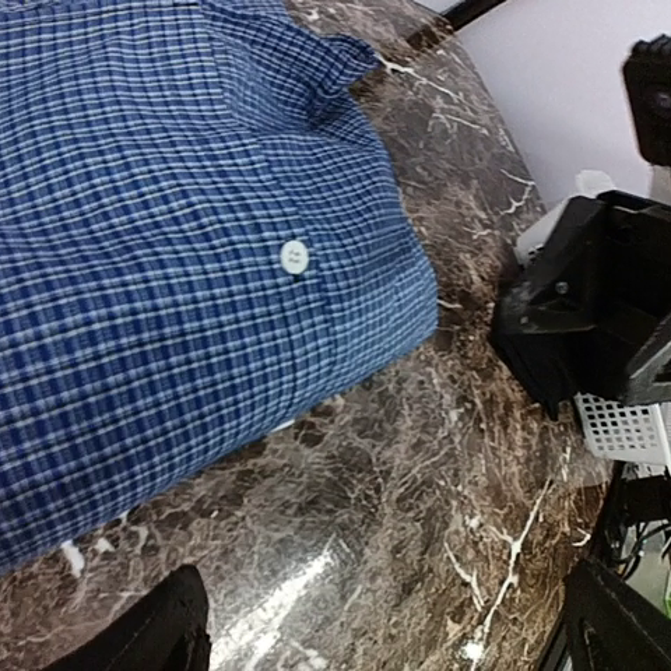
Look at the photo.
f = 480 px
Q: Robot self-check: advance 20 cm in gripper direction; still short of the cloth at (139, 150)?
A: No.
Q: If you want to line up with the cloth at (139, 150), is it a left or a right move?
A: Relative to my fingers, the cloth at (139, 150) is on my left.
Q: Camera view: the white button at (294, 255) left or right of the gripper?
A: Horizontally, the white button at (294, 255) is offset from the gripper to the left.
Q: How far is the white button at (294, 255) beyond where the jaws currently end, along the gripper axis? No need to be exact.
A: The forward distance from the fingertips along the tool axis to the white button at (294, 255) is 0.11 m.
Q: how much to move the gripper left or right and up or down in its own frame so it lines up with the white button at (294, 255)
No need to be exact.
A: The alignment correction needed for the white button at (294, 255) in the gripper's frame is 0.03 m to the left and 0.04 m up.
